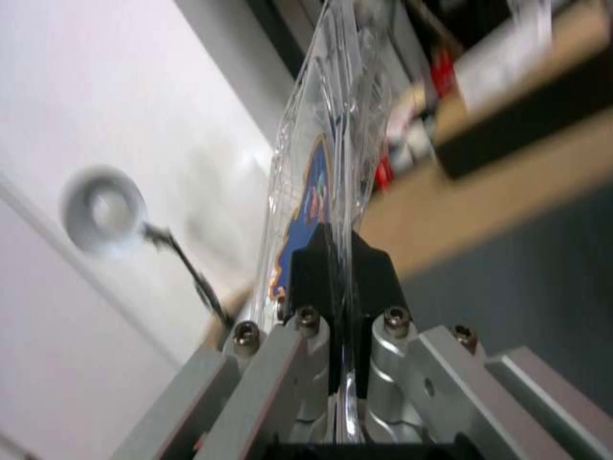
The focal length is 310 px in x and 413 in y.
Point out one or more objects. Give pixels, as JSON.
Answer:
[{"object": "container", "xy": [319, 128]}]

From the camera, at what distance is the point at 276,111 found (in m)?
0.744

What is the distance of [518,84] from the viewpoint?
0.392 m

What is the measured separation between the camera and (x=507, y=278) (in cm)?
33.3

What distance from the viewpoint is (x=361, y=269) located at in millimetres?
107

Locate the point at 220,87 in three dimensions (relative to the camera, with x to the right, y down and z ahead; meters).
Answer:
(-0.177, -0.228, 0.644)

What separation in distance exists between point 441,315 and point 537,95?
247 mm

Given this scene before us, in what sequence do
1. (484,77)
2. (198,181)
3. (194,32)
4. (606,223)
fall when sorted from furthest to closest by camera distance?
(198,181), (194,32), (484,77), (606,223)

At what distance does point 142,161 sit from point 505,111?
31.32 inches

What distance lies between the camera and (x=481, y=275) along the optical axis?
359mm

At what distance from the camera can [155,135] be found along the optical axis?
746 millimetres

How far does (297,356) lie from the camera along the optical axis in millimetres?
76

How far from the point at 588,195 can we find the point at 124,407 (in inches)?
52.11

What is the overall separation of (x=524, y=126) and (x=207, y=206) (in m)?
0.703

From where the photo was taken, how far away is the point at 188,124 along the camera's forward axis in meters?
0.709

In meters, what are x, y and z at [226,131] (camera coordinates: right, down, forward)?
(-0.178, -0.171, 0.694)

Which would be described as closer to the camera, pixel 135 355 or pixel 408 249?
pixel 408 249

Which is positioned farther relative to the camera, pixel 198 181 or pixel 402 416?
pixel 198 181
